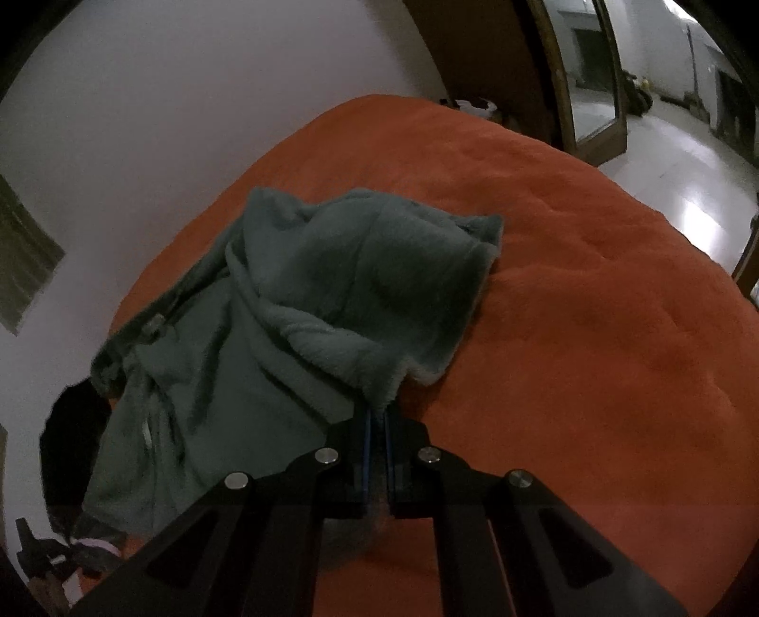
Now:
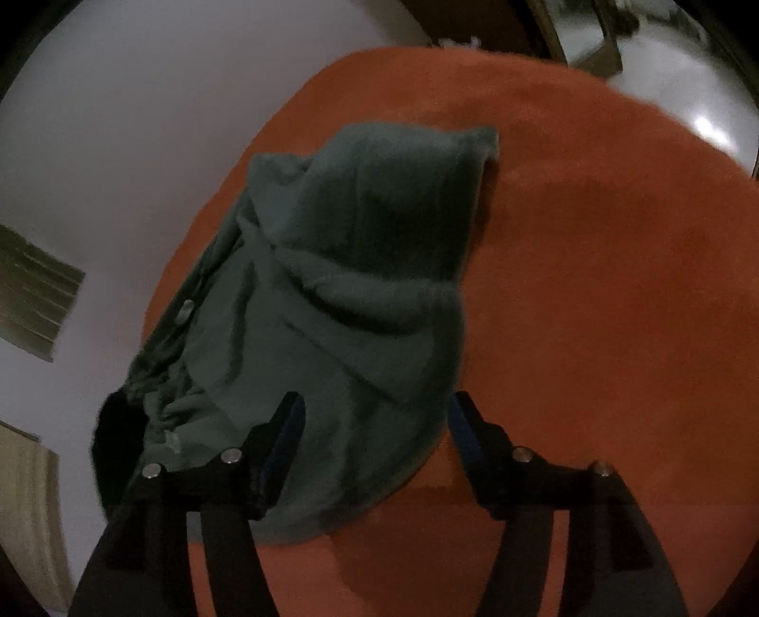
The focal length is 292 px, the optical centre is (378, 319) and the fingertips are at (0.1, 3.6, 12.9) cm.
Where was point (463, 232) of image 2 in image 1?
[457, 327]
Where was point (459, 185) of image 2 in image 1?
[462, 284]
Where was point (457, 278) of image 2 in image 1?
[442, 368]
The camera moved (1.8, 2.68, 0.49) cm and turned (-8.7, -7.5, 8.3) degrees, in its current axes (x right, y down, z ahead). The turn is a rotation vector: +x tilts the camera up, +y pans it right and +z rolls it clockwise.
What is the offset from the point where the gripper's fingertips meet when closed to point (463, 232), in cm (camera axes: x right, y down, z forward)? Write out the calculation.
Match in image 1: (457, 327)
Lens distortion: too large to triangulate
Depth by eye ~ 16.7 cm
Right of the camera ~ 5.2 cm
Down from the camera ~ -5.3 cm
Offset = (right, down, depth) - fingertips = (5.2, -5.3, 16.7) - (0.1, 3.6, 12.9) = (5.1, -8.9, 3.8) cm
Would closing now pinch that exact spot? no
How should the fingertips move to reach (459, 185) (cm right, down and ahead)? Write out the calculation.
Match in image 1: (462, 284)
Lens distortion: too large to triangulate
Depth by eye ~ 15.7 cm
Right of the camera ~ 4.9 cm
Down from the camera ~ -8.0 cm
Offset = (right, down, depth) - fingertips = (4.9, -8.0, 15.7) - (0.1, 3.6, 12.9) = (4.8, -11.6, 2.8) cm
Would closing now pinch that exact spot? no
